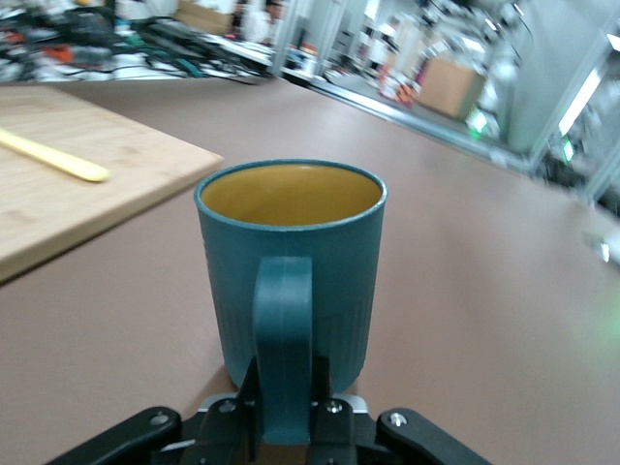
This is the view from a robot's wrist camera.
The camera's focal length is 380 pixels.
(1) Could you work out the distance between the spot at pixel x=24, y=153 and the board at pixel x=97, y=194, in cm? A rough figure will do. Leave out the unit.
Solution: 8
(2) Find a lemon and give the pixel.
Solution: No lemon in view.
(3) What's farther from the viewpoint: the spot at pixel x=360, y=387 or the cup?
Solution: spot at pixel x=360, y=387
